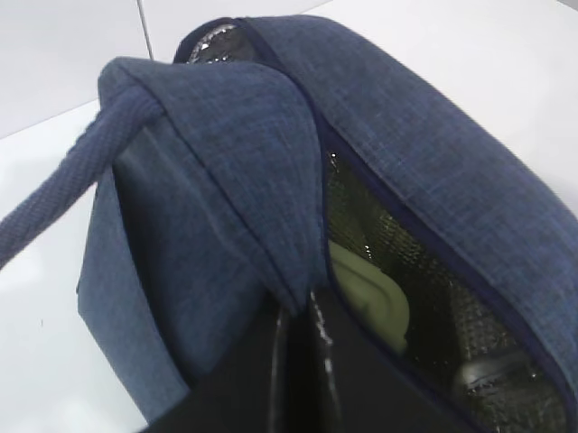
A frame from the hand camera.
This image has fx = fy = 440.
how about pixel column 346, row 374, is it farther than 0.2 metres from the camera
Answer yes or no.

No

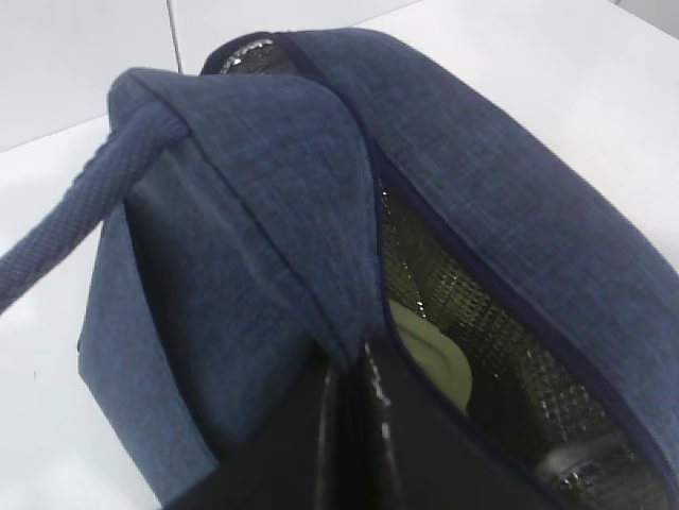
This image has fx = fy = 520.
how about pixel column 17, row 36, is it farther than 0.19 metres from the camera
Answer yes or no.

Yes

